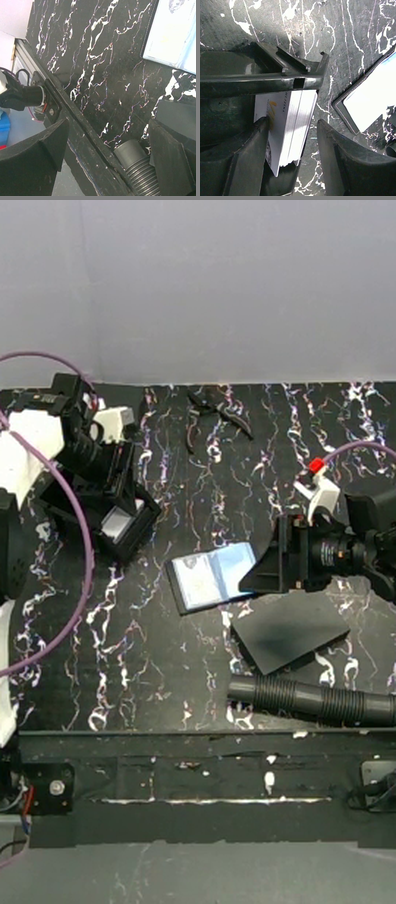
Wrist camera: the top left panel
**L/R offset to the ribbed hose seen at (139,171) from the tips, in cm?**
4.5 cm right.

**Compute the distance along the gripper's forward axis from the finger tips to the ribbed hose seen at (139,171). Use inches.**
Around 0.2 in.

